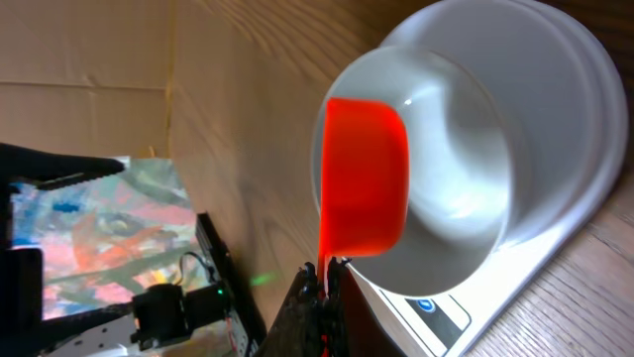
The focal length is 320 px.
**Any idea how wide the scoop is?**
0.029 m

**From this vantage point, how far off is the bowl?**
0.173 m

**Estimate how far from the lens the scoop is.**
0.106 m

